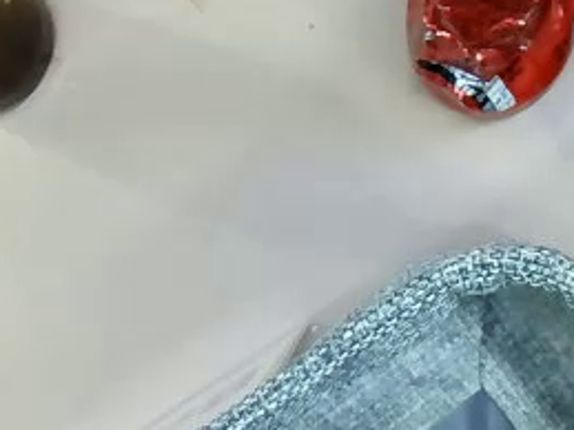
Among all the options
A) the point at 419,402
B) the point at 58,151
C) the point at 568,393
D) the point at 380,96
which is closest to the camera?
the point at 568,393

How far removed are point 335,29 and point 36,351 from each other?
5.94 inches

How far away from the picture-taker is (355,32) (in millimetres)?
256

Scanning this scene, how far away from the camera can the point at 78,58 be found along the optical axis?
0.917 feet

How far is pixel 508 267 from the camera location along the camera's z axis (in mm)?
150

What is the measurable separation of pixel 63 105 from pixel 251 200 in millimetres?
80

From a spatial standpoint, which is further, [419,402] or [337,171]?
[337,171]

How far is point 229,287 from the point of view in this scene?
0.844 feet

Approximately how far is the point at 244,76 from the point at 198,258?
62 mm

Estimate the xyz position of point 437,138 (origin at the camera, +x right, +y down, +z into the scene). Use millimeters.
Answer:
(47, -24, 246)

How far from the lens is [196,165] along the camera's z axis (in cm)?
26.4

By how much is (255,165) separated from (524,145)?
3.36 inches

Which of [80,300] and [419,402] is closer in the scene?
[419,402]

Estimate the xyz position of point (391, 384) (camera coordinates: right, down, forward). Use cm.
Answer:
(3.0, 4.8, 22.5)

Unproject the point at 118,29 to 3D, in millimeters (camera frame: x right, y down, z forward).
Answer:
(-59, -66, 277)

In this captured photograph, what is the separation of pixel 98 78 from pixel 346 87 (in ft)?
0.291

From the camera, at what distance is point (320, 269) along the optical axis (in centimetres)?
25.1

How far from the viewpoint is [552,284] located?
0.483 feet

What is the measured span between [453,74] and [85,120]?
0.433 feet

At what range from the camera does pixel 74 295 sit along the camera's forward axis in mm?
270

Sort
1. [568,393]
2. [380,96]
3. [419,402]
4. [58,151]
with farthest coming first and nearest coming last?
[58,151]
[380,96]
[419,402]
[568,393]

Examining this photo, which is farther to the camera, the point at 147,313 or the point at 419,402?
the point at 147,313

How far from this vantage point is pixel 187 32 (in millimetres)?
271
